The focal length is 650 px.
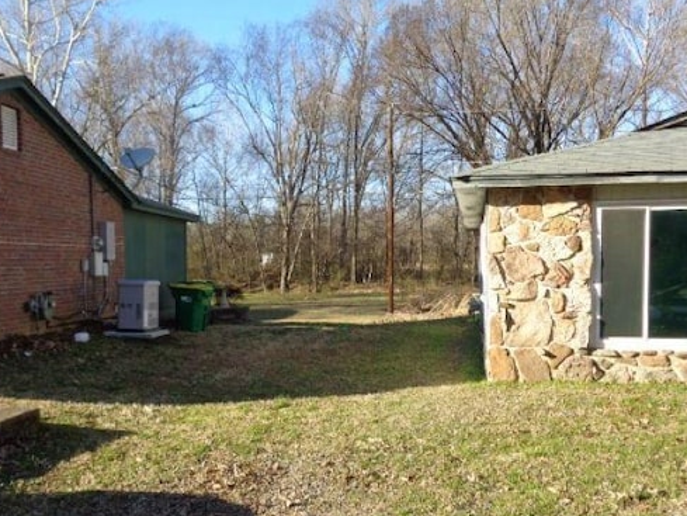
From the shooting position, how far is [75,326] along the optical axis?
10.9 m

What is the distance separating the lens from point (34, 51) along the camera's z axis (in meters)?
24.3

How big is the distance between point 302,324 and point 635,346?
338 inches

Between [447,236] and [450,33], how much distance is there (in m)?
10.2

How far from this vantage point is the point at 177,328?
40.4 ft

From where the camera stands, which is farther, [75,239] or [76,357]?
[75,239]

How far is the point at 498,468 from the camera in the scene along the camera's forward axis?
14.3 ft

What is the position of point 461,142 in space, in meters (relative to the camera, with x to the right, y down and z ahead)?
(4.67, -4.57, 25.55)

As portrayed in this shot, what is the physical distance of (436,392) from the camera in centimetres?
694

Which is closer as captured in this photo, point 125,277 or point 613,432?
point 613,432

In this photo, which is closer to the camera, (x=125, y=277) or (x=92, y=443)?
(x=92, y=443)

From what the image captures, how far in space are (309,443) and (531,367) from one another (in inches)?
127

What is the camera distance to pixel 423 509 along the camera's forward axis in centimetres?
371

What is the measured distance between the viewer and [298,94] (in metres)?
30.7

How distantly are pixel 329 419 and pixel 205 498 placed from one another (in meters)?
1.96

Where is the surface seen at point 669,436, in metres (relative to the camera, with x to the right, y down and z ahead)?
(2.50, 1.37, 4.99)

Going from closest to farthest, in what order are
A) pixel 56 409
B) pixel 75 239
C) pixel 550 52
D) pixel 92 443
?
pixel 92 443, pixel 56 409, pixel 75 239, pixel 550 52

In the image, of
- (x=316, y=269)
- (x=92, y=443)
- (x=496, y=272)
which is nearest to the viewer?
(x=92, y=443)

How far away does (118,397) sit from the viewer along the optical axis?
6758mm

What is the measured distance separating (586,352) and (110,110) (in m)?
25.5

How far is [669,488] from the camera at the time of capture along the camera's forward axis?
394 cm

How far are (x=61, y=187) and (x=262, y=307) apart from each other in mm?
10262

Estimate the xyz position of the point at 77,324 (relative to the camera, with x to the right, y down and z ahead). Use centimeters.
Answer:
(-456, 113, 1107)
